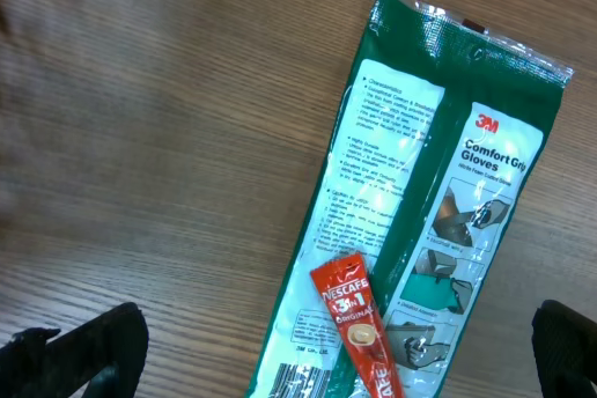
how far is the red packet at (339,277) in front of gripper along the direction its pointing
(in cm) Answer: Approximately 11.6 centimetres.
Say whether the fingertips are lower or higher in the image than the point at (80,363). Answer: Higher.
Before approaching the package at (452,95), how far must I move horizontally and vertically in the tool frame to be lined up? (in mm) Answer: 67 millimetres to the right / 25 millimetres up.
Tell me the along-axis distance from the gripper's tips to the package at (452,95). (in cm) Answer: Approximately 15.5 centimetres.
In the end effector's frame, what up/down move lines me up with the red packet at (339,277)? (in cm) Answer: 7.8 centimetres down.
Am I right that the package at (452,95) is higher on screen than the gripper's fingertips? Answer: Yes.
